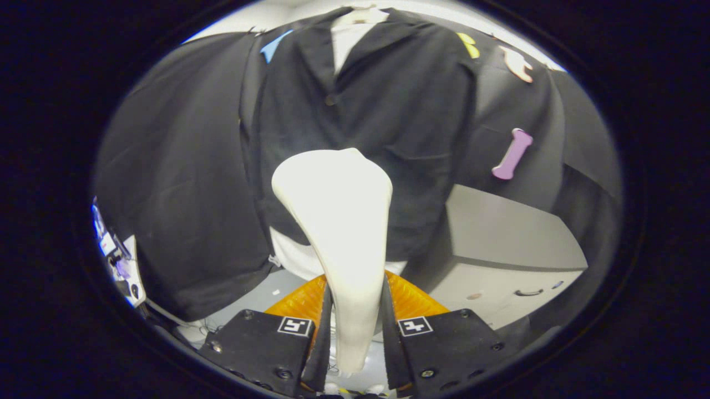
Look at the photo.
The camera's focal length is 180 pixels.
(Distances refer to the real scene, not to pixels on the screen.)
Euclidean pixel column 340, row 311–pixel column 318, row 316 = 3.5 centimeters
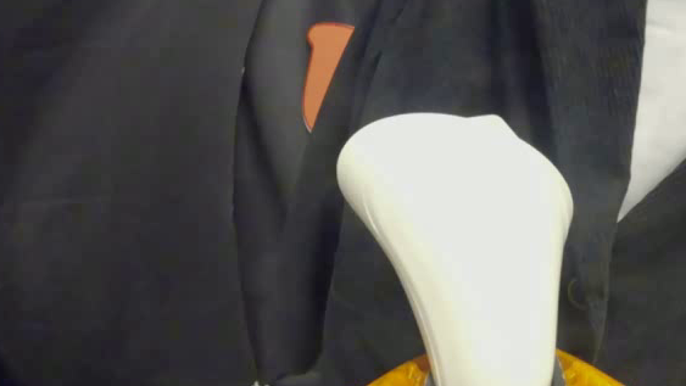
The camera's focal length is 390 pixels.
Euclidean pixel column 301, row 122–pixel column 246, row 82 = 15.3 centimeters
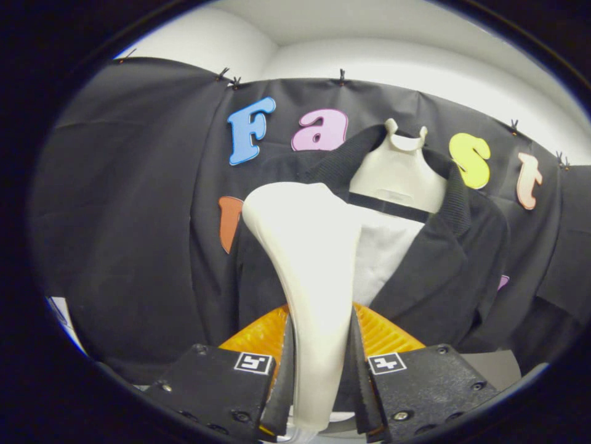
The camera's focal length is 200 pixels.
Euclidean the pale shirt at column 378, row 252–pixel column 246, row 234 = 16.6 centimeters
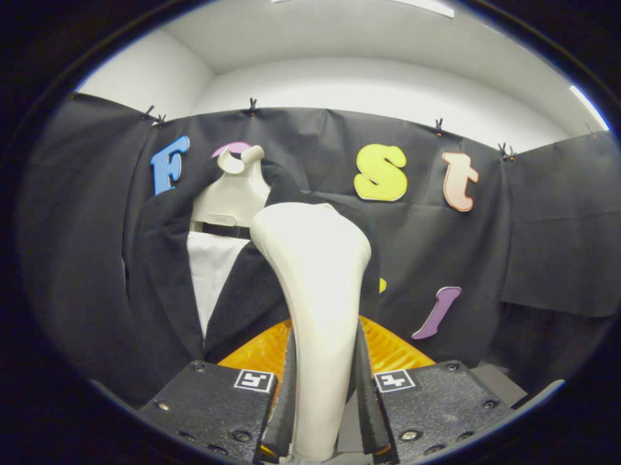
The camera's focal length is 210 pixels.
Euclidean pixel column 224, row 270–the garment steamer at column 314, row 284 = 15.7 centimeters
